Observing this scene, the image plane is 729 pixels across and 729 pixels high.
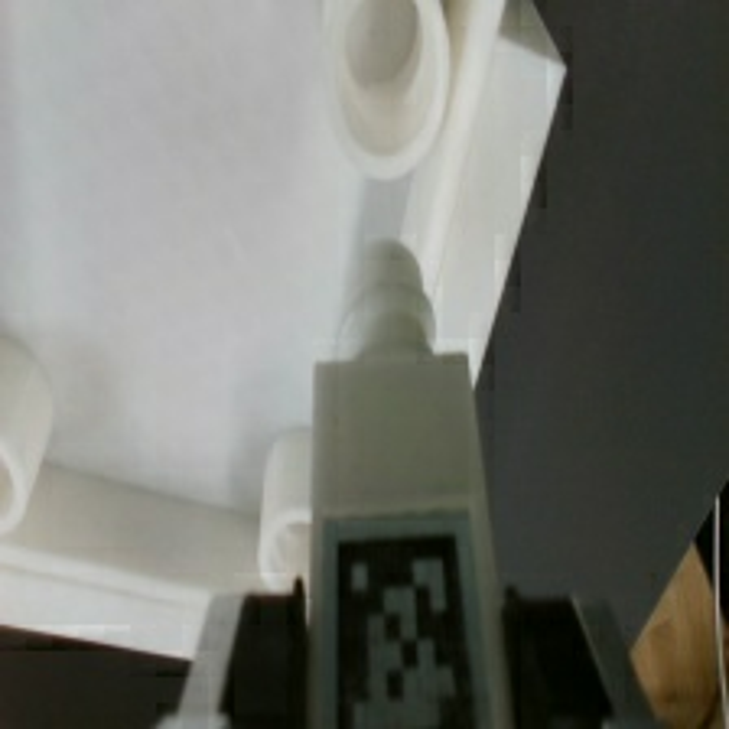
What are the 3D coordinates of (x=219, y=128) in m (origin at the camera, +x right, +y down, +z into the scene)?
(-0.047, -0.041, 0.162)

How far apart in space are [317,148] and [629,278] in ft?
0.397

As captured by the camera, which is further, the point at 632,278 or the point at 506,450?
the point at 506,450

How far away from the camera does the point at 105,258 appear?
0.176 metres

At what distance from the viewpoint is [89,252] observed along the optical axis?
0.175 metres

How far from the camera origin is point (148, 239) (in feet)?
0.572

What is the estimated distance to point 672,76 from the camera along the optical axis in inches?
6.60

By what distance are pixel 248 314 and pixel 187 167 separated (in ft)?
0.120

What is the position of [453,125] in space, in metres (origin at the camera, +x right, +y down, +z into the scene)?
(0.023, -0.035, 0.139)

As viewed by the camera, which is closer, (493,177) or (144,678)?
(493,177)

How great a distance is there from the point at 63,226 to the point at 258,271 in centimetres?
6.4

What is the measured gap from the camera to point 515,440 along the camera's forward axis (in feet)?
0.730

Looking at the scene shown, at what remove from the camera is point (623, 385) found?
8.48 inches

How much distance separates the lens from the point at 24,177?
0.164m

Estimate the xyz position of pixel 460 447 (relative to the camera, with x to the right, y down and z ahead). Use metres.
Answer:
(0.014, 0.008, 0.082)

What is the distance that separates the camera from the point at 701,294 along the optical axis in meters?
0.201

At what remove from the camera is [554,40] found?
0.161 m

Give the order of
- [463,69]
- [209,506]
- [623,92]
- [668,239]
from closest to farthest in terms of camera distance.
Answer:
[463,69]
[623,92]
[668,239]
[209,506]

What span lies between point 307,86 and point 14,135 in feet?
0.300

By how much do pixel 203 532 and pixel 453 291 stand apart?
123 millimetres

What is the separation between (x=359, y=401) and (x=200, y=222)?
10.9 centimetres

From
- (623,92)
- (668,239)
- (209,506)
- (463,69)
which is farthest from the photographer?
(209,506)

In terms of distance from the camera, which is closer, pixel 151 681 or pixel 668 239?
pixel 668 239
